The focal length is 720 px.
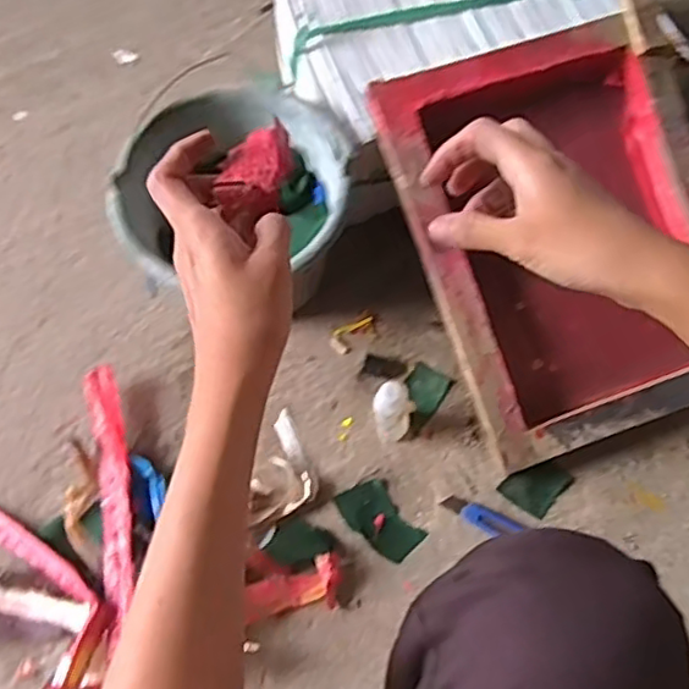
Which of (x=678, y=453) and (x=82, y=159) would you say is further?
(x=82, y=159)

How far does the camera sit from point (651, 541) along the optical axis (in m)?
0.698

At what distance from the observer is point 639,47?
764 millimetres

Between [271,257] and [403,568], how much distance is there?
0.451 metres

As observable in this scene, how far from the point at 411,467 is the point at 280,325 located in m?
0.442

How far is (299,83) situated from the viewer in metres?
0.866

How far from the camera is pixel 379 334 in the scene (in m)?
0.843

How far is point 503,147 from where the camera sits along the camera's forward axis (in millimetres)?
355

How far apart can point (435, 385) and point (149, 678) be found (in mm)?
563

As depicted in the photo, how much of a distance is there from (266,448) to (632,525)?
0.395m

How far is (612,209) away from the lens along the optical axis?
1.063 feet

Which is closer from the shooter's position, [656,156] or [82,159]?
[656,156]

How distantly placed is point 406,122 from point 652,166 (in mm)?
275

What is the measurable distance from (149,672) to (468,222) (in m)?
0.247

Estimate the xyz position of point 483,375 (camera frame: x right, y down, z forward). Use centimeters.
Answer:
(14.3, 3.6, 72.3)

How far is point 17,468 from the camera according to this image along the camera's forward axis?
2.591ft

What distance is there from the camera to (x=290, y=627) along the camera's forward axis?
0.683 m

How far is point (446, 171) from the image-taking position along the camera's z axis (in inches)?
15.16

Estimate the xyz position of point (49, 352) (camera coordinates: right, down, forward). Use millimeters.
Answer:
(-332, 16, 853)

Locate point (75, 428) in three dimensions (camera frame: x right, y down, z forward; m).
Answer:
(-0.294, 0.099, 0.817)
